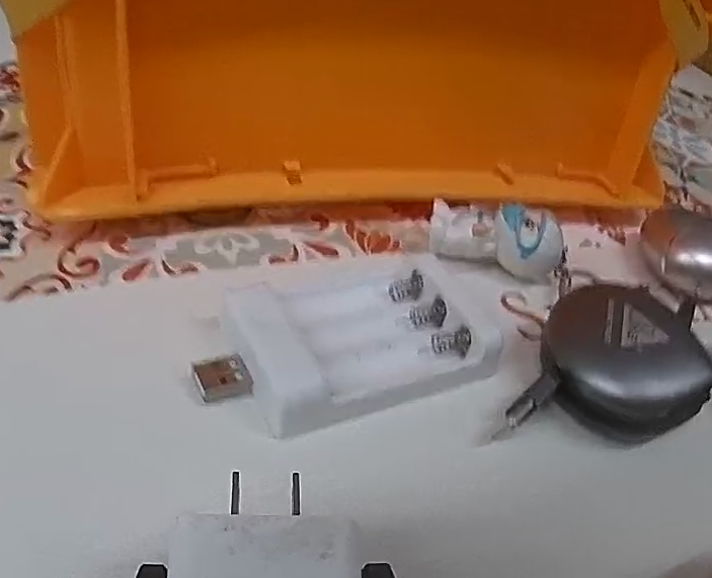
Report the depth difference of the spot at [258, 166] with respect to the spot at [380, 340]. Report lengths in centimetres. 4.6 centimetres.
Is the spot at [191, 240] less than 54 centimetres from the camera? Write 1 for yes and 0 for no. 1
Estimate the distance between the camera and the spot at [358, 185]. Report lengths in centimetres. 24.2 centimetres.
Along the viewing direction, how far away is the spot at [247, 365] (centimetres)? 17.1 centimetres.
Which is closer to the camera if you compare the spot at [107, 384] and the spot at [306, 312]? The spot at [107, 384].
